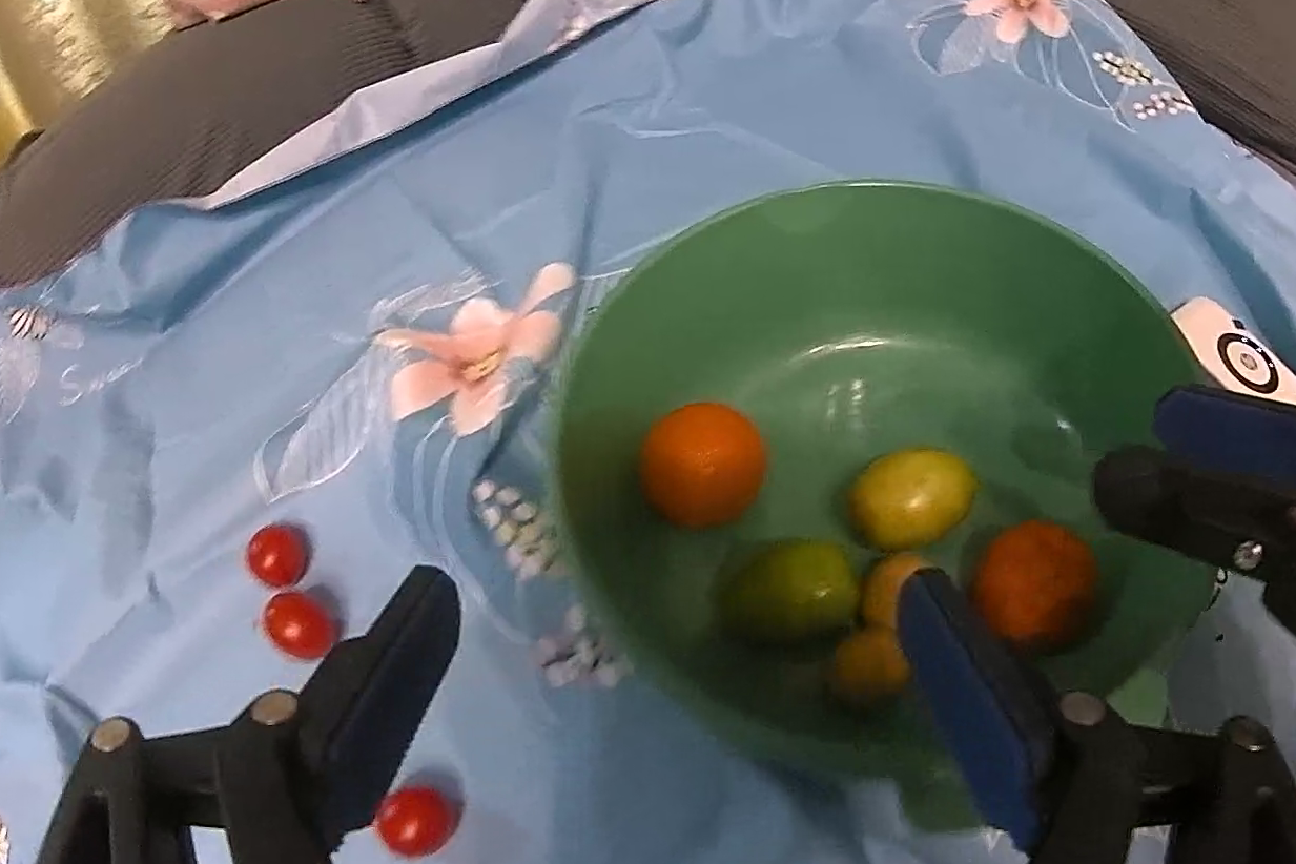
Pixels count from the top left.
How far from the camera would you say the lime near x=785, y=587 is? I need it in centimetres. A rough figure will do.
Around 19 centimetres.
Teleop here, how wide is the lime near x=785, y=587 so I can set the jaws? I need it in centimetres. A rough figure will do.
I'd put it at 5 centimetres.
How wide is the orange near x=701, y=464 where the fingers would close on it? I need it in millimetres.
That'd be about 44 millimetres.
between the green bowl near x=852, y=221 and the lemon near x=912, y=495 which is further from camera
The green bowl is further.
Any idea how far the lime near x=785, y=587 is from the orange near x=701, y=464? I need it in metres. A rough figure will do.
About 0.05 metres, straight-line.
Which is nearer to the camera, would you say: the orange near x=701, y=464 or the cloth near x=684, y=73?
Should be the orange.
